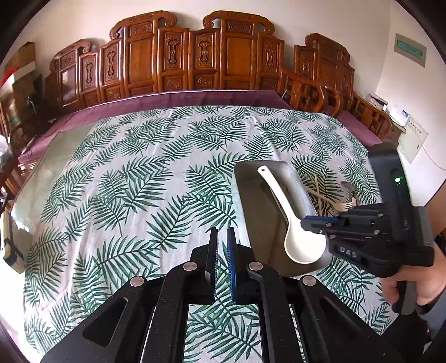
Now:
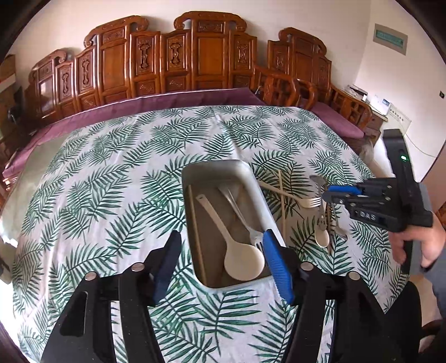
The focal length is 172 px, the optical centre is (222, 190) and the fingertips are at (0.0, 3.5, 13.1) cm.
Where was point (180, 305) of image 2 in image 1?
[229, 300]
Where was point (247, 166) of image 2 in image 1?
[293, 168]
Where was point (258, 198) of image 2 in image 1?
[303, 198]
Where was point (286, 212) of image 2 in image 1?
[322, 214]
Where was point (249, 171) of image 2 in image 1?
[294, 173]
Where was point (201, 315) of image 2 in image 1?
[249, 309]
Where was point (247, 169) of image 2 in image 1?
[291, 171]
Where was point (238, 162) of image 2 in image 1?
[283, 164]
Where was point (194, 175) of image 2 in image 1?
[243, 173]
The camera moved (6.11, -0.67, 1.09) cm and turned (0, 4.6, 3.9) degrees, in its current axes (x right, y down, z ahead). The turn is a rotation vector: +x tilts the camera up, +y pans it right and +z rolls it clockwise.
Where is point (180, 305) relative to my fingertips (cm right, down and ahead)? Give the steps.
Match in image 1: (229, 300)
Lens distortion: too large to triangulate
Estimated depth ≈ 19.2 cm
Right of the camera ≈ -5.8 cm
Down from the camera ≈ 15.8 cm
From the fingertips = (right, down, depth) - fingertips = (-5.8, 15.8, 19.2) - (0.0, 3.5, 13.1) = (-5.8, 12.3, 6.1) cm
Would closing now pinch that exact spot? no
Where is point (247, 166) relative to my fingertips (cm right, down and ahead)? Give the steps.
Match in image 1: (293, 168)
Lens distortion: too large to triangulate
Estimated depth ≈ 30.3 cm
Right of the camera = (x - centre x) · depth / focal length = (247 - 222) · 30.3 / 172 = 4.4 cm
Down from the camera = (y - centre y) · depth / focal length = (166 - 190) · 30.3 / 172 = -4.2 cm
From the fingertips = (right, down, depth) - fingertips = (4.4, -4.2, 30.3) - (0.0, 3.5, 13.1) = (4.4, -7.7, 17.2) cm
Would closing now pinch that exact spot? no
